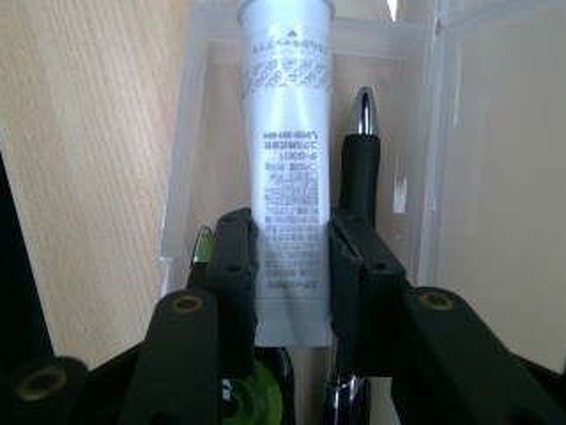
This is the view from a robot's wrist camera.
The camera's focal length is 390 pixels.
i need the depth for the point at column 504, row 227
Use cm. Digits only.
12.9
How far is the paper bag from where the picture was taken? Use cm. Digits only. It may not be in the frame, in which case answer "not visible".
not visible
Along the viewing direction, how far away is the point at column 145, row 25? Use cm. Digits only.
12.5
